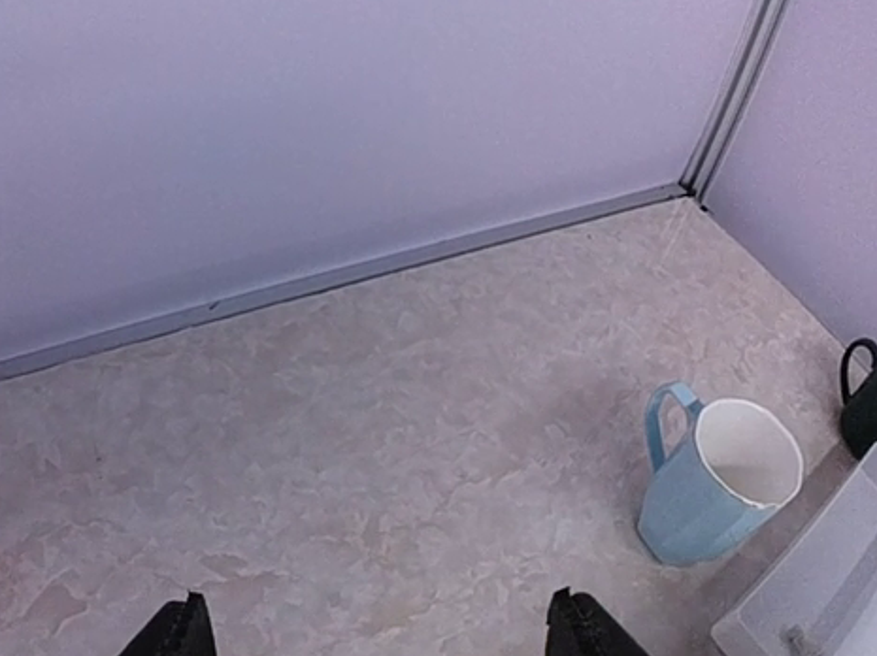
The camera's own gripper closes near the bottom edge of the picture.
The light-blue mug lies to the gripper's right.
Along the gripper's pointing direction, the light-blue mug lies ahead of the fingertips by 25.4 centimetres.
